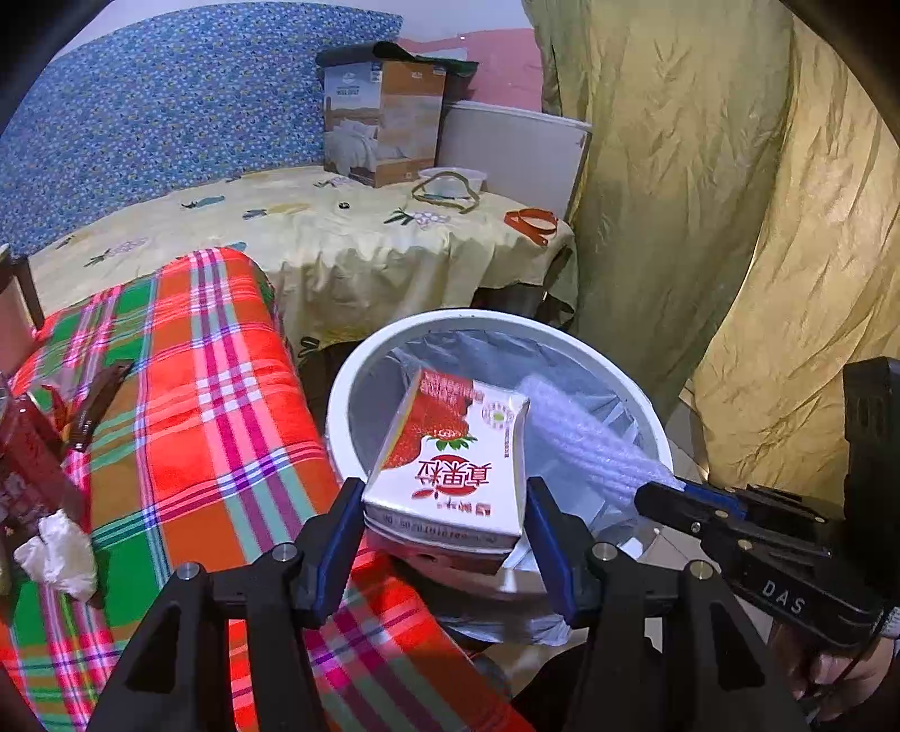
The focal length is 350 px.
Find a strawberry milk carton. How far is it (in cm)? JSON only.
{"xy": [445, 491], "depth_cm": 10.4}
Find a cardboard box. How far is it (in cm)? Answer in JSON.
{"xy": [382, 107], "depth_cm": 83.1}
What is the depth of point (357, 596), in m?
0.127
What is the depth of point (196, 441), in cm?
16.2
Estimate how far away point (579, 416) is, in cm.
17.5
